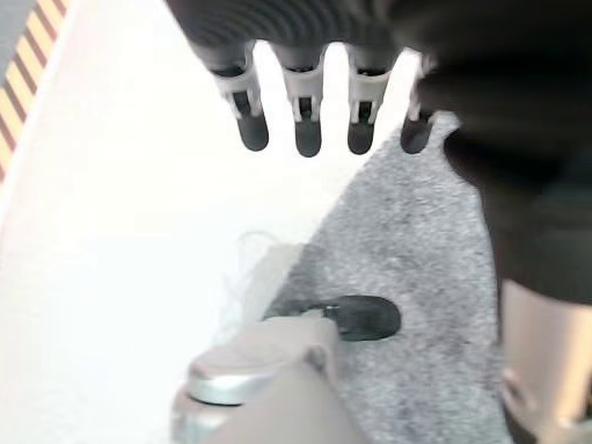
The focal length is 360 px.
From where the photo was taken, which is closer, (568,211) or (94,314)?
(568,211)

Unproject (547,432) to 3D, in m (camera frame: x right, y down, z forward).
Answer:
(0.099, 0.083, 0.133)

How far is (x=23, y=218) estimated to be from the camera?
0.713 metres

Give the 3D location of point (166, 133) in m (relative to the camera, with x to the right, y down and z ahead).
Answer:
(-0.242, -0.165, 0.716)

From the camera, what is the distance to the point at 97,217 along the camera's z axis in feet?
2.278

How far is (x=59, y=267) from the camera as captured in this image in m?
0.681

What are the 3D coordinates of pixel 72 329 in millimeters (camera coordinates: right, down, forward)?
(-378, 184, 650)

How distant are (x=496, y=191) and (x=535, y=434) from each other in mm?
122

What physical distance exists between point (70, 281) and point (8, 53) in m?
0.501

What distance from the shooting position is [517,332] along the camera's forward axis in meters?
0.106

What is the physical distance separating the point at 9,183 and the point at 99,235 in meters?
0.220

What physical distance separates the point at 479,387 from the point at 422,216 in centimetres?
28.4

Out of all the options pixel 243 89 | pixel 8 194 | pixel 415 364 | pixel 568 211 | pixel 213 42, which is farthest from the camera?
pixel 8 194

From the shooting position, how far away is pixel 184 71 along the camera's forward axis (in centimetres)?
74.3

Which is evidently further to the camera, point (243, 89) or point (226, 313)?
point (226, 313)

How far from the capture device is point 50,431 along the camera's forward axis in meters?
0.612

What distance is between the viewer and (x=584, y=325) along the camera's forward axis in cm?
9.4

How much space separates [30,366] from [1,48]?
64.0cm

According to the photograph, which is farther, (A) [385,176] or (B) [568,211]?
(A) [385,176]

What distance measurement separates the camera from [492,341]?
54.3 centimetres

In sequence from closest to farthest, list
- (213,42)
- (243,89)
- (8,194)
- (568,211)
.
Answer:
(568,211)
(213,42)
(243,89)
(8,194)

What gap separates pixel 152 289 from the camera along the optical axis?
2.125 feet
